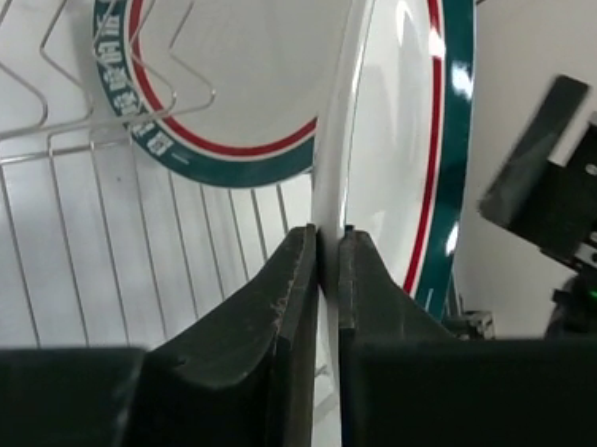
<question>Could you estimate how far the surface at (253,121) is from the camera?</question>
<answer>39.8 cm</answer>
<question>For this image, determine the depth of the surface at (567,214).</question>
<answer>34.9 cm</answer>
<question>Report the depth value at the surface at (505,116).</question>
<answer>97.3 cm</answer>
